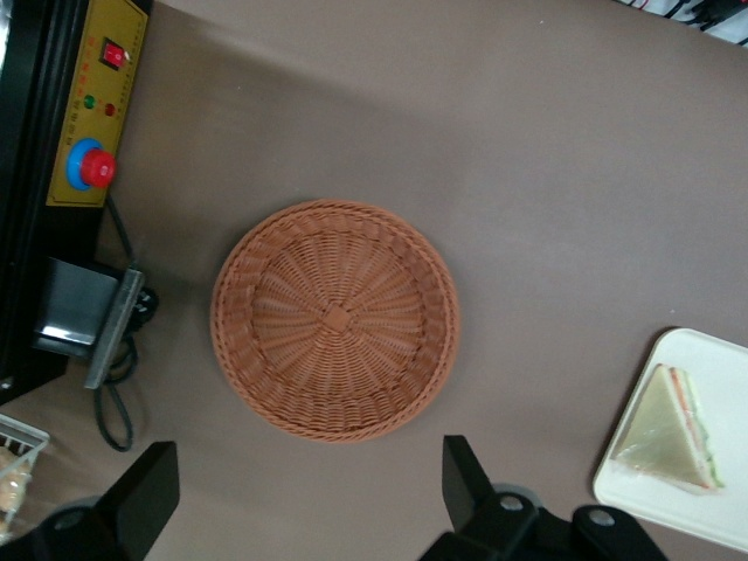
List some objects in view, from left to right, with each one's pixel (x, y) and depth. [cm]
1. brown wicker basket: [333, 320]; 57.0 cm
2. wrapped sandwich: [666, 437]; 55.7 cm
3. white tray: [718, 368]; 59.1 cm

